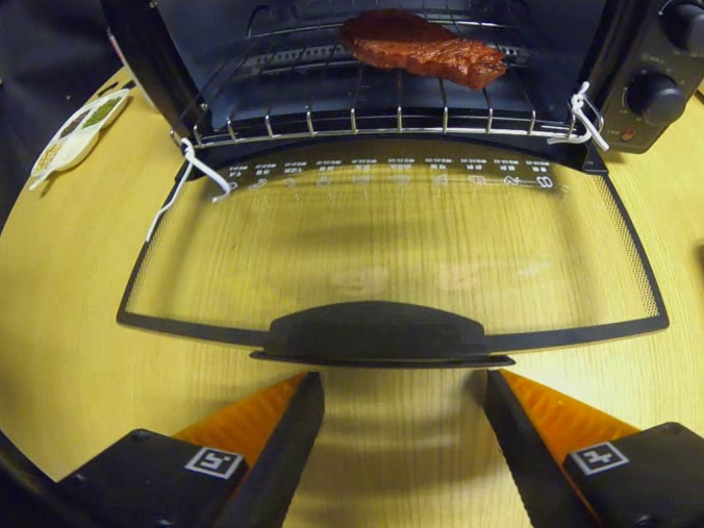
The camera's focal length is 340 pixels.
Which object lies further away from the lens, the spot at column 244, row 75 or the black handle at column 375, row 334?
The spot at column 244, row 75
So how far away from us is the spot at column 252, row 281 in this picture? Measure in cm.
19.4 centimetres
Is the spot at column 273, row 438 further away from the camera than the spot at column 477, row 112?
No
8 centimetres: is the spot at column 497, row 177 farther than that from the camera?
Yes
Find the distance between the spot at column 650, row 153 and the camera. Measure in cm.
18.9 centimetres
